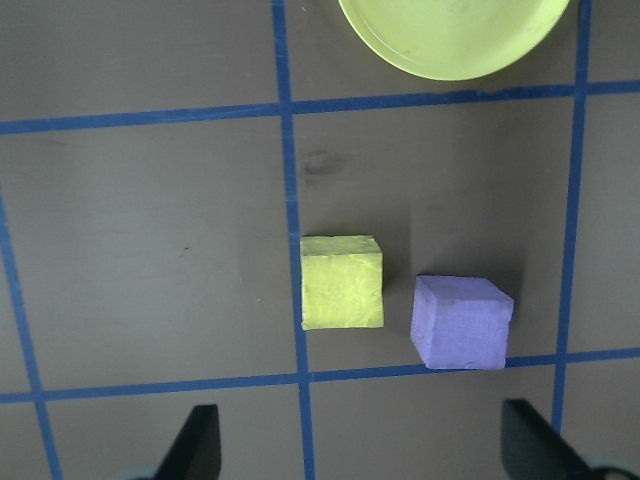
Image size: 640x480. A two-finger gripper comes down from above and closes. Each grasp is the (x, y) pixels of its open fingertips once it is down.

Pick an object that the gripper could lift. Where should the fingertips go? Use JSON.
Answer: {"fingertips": [[402, 325], [510, 331]]}

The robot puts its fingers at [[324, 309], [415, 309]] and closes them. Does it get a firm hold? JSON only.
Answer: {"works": false, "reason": "finger_hits_object"}

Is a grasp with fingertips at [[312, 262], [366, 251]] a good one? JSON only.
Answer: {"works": false, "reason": "too_narrow"}

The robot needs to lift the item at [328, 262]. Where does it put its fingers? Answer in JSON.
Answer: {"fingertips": [[289, 280], [390, 276]]}

